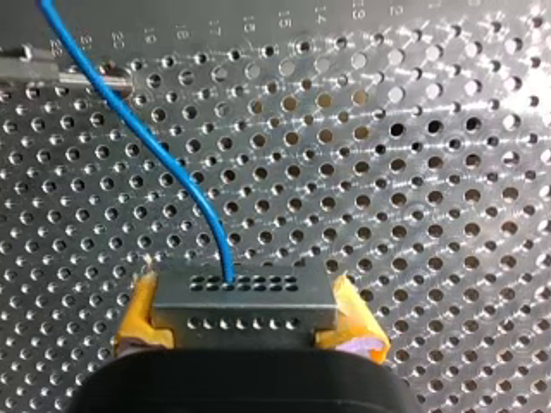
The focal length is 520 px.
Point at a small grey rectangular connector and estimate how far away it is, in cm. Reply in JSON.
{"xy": [267, 310], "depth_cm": 12.3}
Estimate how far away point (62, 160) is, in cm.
33.6
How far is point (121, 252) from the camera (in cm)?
34.4
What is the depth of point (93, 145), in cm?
33.0
